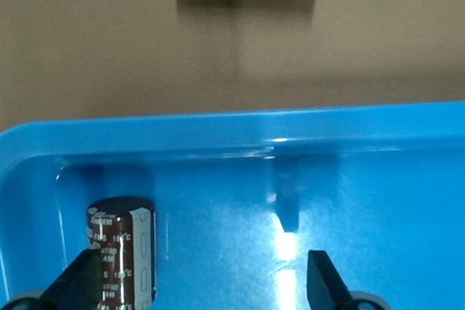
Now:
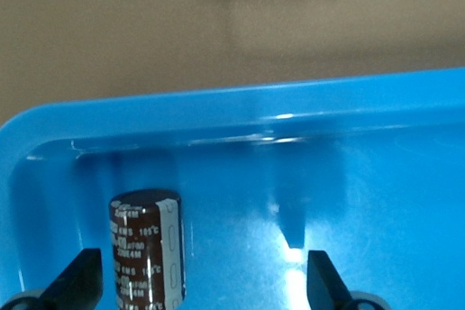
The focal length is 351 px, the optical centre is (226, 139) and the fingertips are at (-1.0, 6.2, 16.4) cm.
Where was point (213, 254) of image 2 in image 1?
[187, 259]
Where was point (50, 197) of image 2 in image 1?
[35, 204]
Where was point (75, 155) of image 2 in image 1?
[60, 166]
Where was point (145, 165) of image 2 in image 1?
[124, 174]
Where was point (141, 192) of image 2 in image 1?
[118, 200]
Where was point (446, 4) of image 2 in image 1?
[413, 39]
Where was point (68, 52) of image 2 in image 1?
[56, 69]
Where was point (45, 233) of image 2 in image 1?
[29, 237]
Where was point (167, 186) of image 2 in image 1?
[143, 195]
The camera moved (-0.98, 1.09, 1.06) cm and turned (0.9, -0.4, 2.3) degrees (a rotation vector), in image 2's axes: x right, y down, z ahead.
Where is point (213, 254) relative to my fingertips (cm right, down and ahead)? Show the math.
Same point in image 1: (187, 259)
Lens distortion: small
Corrected for the turn = (187, 259) rotated by (-0.9, 0.4, -2.3) degrees = (194, 267)
Parallax in x = 194 − 213 = -19 px
Pixels from centre = 194 − 226 = -32 px
Depth = (focal length × move right − pixels from centre × move ahead) ÷ parallax = (351 × (-0.98) − (-32) × 1.06) ÷ (-19) = (-343.98 − (-33.92)) ÷ (-19) = -310.06 ÷ (-19) = 16.3 cm
Right of the camera = (x − centre x) × depth ÷ focal length = (213 − 226) × 16.3 ÷ 351 = -0.6 cm
Down from the camera = (y − centre y) × depth ÷ focal length = (254 − 139) × 16.3 ÷ 351 = 5.3 cm
From the fingertips = (right, down, depth) − fingertips = (-0.6, 5.3, 16.3) − (-1.0, 6.2, 16.4) = (0.4, -0.9, -0.1) cm
If I closed now, would that point be between the fingertips? yes
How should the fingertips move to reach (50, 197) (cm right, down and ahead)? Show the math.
Same point in image 1: (35, 204)
Lens distortion: small
Corrected for the turn = (35, 204) rotated by (-0.9, 0.4, -2.3) degrees = (40, 217)
Parallax in y = 217 − 197 = 20 px
Pixels from centre = 217 − 139 = 78 px
Depth = (focal length × move down − pixels from centre × move ahead) ÷ parallax = (351 × 1.09 − 78 × 1.06) ÷ 20 = (382.59 − 82.68) ÷ 20 = 299.91 ÷ 20 = 15.0 cm
Right of the camera = (x − centre x) × depth ÷ focal length = (50 − 226) × 15.0 ÷ 351 = -7.5 cm
Down from the camera = (y − centre y) × depth ÷ focal length = (197 − 139) × 15.0 ÷ 351 = 2.5 cm
From the fingertips = (right, down, depth) − fingertips = (-7.5, 2.5, 15.0) − (-1.0, 6.2, 16.4) = (-6.5, -3.7, -1.4) cm
If I closed now, would that point be between the fingertips? no
